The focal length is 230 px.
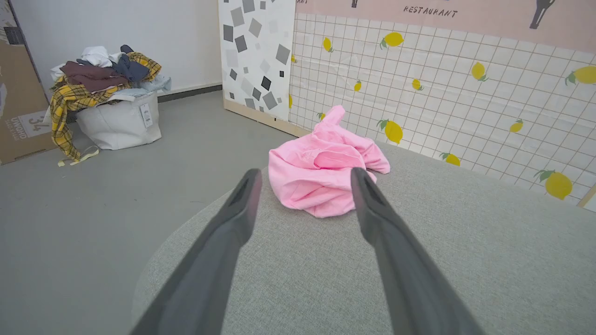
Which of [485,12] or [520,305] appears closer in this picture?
[520,305]

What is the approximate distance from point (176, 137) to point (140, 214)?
0.559 metres

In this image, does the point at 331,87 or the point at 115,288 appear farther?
the point at 331,87

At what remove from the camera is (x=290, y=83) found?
118.1 centimetres

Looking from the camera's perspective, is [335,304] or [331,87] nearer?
[335,304]

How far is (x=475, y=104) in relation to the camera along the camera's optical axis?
782 mm

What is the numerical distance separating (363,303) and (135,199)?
2.889 feet

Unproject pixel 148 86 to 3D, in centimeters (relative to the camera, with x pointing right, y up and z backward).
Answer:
(-68.8, 33.7, -105.4)

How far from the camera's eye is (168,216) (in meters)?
0.766

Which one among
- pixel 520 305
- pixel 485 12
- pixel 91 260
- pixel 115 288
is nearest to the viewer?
pixel 520 305

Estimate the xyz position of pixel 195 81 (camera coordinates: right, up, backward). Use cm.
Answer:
(-75.9, 59.0, -172.3)

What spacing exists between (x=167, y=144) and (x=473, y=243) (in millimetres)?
1250

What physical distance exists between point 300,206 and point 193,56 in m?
1.709

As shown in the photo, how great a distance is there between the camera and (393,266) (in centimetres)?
6.5

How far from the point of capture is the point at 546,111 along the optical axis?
0.678 metres

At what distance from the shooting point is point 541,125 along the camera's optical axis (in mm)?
699

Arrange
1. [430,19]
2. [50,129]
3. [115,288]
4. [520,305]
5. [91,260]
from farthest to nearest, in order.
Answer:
[50,129], [430,19], [91,260], [115,288], [520,305]

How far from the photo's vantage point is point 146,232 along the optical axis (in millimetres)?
703

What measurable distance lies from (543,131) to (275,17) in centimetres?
114.0

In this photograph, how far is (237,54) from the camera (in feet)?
4.248

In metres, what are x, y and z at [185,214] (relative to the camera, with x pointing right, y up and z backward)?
(-0.373, -0.191, -0.770)

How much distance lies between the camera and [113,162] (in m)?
1.000

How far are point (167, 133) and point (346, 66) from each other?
3.283 ft
